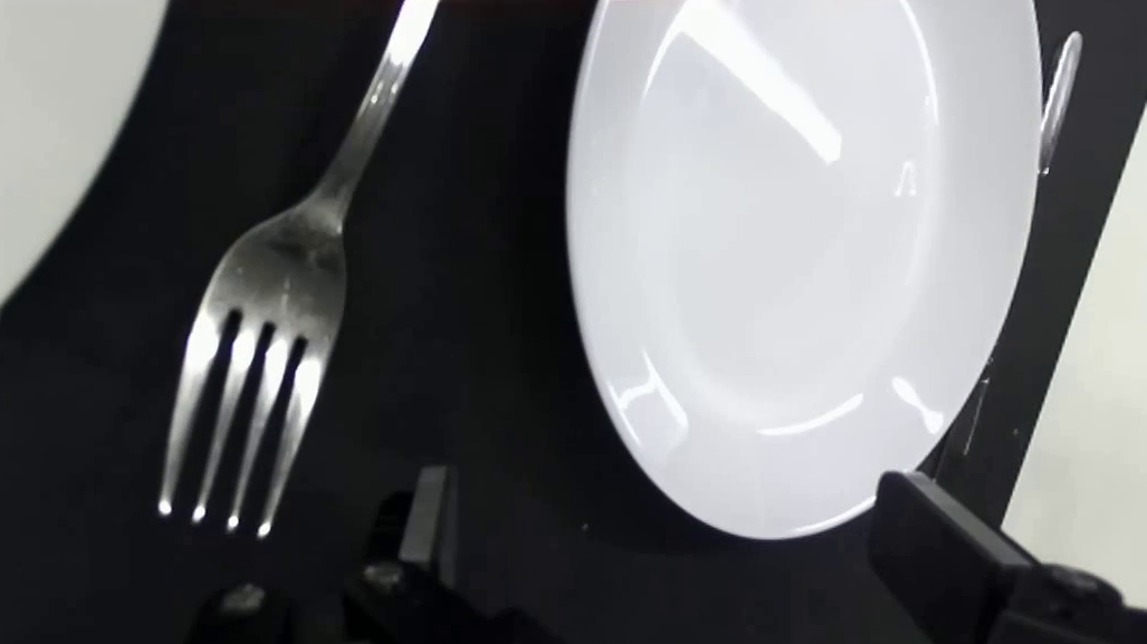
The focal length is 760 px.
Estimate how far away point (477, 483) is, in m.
0.179
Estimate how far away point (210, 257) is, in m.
0.138
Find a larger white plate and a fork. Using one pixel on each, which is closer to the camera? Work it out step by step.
Larger white plate: at (803, 157), depth ≈ 21.3 cm
Fork: at (277, 282), depth ≈ 14.4 cm
Comparison: 14.4 < 21.3
Closer to the camera: fork
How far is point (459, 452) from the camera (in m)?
0.175
